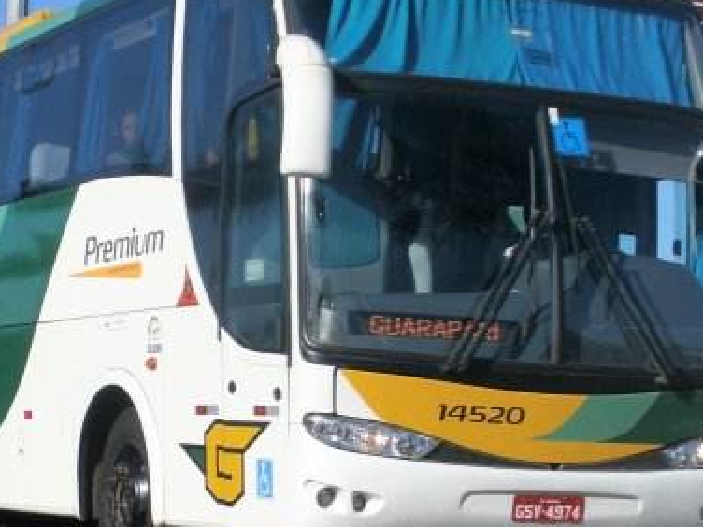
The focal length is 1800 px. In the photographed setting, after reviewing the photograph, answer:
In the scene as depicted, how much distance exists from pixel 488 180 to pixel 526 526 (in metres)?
1.89

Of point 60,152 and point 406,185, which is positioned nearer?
point 406,185

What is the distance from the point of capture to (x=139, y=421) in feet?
36.9

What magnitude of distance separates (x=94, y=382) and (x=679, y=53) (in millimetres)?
4317

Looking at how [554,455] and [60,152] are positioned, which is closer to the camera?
[554,455]

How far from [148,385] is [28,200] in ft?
8.71

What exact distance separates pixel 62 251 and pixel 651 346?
14.5 ft

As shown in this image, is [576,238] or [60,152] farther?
[60,152]

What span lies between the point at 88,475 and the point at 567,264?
3859mm

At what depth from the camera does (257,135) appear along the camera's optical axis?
10.0 meters

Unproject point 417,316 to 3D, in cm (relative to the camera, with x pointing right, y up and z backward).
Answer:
(35, -28, -956)

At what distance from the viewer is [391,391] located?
31.1 feet

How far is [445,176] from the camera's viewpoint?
9874 millimetres

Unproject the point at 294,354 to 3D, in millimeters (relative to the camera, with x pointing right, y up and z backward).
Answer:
(-300, -477, -9483)

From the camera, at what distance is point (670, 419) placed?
1017 centimetres

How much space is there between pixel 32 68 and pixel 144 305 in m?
3.11

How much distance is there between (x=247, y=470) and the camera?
390 inches

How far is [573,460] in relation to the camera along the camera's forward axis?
9.90 m

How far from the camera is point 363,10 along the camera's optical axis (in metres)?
10.1

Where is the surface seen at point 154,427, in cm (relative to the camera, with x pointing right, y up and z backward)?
(-120, -99, -1093)

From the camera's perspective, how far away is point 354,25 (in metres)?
10.1
